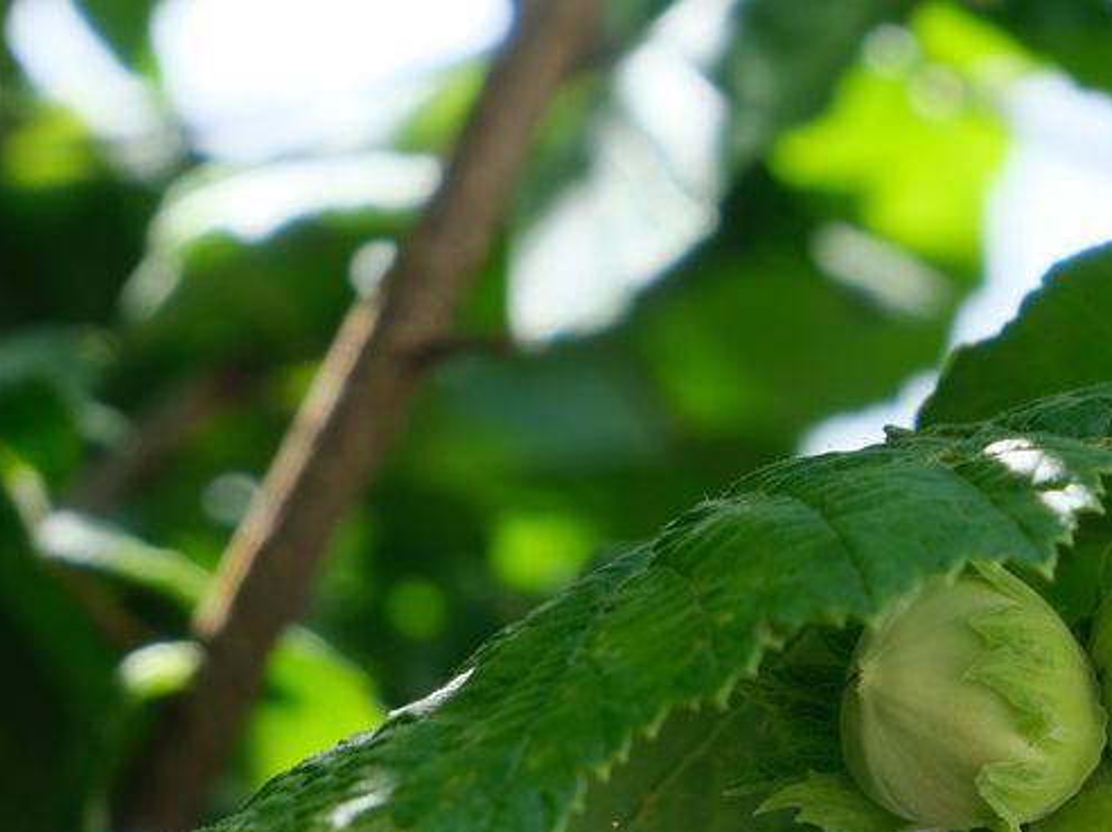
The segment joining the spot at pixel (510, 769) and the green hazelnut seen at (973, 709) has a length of 3cm.
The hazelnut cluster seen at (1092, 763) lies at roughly 25cm from the camera.
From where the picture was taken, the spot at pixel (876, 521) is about 24cm away.
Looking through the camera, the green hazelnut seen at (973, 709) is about 24cm away.
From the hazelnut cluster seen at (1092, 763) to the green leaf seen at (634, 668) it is 3cm.
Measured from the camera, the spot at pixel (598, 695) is 24cm away.
